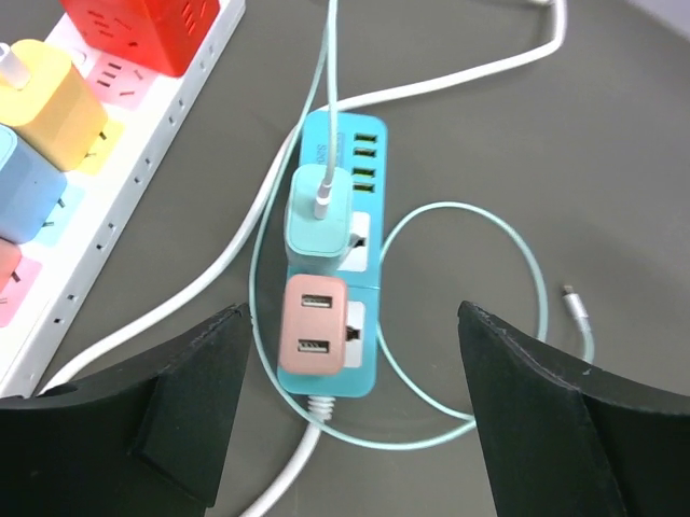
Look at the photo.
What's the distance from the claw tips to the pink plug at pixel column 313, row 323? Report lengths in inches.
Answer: 1.0 inches
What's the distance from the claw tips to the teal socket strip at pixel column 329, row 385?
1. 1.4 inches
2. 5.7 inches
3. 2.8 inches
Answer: 3
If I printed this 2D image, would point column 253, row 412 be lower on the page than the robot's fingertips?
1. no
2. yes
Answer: 2
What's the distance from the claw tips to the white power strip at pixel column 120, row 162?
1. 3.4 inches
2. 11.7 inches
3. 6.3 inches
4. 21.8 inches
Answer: 3
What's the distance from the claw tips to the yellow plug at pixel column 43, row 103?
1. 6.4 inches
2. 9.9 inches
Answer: 1
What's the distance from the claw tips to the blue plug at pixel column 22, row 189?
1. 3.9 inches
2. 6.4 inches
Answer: 2
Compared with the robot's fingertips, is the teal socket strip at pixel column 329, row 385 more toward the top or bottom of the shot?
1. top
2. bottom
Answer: 2
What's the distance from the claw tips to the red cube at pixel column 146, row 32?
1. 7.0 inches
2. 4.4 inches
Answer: 1
